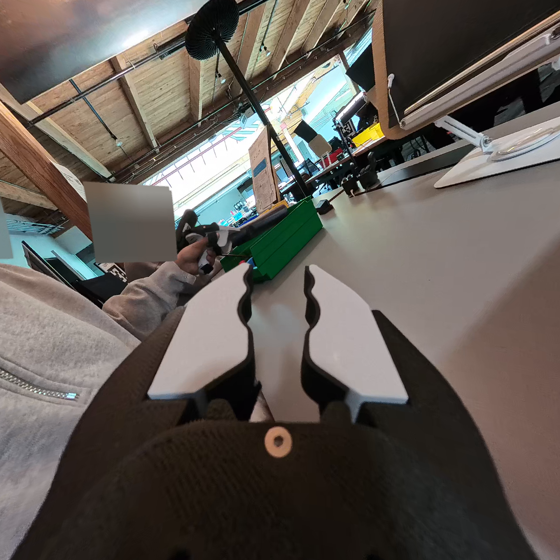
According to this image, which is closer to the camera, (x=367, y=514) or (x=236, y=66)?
(x=367, y=514)

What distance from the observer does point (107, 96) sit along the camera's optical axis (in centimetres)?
365.2

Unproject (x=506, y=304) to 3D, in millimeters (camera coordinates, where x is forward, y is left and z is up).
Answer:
(194, -187, -20)

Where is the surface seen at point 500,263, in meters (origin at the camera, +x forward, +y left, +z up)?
(0.231, -0.217, 0.016)

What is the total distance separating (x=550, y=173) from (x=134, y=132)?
6444mm

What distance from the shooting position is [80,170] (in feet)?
15.788

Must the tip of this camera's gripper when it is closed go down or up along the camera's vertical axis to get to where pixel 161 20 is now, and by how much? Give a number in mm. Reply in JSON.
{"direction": "up", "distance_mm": 2043}

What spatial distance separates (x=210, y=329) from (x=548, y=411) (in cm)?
18.9

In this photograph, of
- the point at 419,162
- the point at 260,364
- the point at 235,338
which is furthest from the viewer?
the point at 419,162

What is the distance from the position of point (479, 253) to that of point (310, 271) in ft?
0.808

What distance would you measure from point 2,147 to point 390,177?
2.326m

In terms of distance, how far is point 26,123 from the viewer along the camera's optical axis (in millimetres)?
2845

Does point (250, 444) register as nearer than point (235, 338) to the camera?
Yes

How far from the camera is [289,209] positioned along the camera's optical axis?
78.2 centimetres

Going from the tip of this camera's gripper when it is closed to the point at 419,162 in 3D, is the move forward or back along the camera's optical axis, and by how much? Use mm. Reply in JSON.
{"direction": "forward", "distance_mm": 540}

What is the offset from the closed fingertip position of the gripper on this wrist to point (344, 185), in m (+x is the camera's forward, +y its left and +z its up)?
(0.733, -0.240, 0.345)

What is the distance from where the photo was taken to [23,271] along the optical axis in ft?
1.022

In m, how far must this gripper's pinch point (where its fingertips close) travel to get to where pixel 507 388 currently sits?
0.164

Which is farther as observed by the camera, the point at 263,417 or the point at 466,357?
the point at 263,417

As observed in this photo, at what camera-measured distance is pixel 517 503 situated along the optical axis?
113 millimetres

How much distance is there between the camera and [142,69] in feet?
11.804

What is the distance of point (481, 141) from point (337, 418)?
1.990 feet

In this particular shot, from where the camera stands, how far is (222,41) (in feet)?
5.030

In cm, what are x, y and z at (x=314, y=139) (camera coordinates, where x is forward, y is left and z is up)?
(278.3, -40.6, 166.7)

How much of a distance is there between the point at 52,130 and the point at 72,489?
15.818 ft

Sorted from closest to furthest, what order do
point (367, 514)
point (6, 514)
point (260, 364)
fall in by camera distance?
point (367, 514)
point (6, 514)
point (260, 364)

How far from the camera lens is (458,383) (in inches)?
6.64
